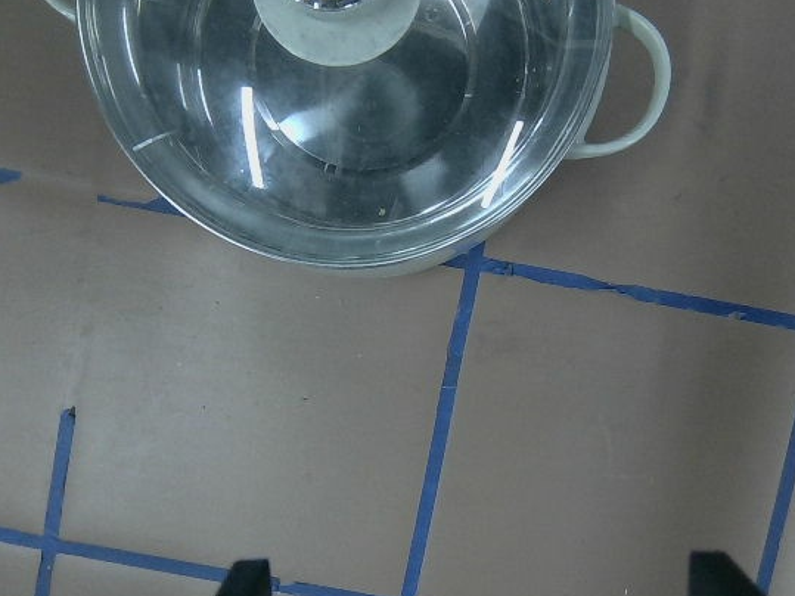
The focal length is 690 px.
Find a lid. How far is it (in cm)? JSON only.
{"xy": [335, 117], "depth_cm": 40.9}
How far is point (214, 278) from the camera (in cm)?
45.1
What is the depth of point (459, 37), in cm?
40.5
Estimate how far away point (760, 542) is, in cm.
46.5
